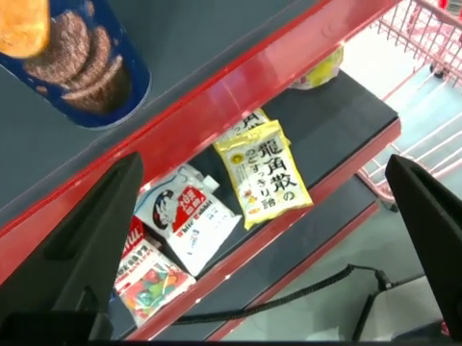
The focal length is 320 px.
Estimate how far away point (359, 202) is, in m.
0.984
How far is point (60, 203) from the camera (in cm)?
20.3
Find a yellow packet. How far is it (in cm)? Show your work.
Position in the image: (255, 154)
Edges: (233, 185), (294, 161)
Apparent size = sqrt((294 - 233)^2 + (185 - 161)^2) = 66 px
Physical size: about 12.6 cm
Distance = focal length * physical size / apparent size = 320 * 12.6 / 66 = 61.1 cm
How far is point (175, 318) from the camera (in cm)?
59.7
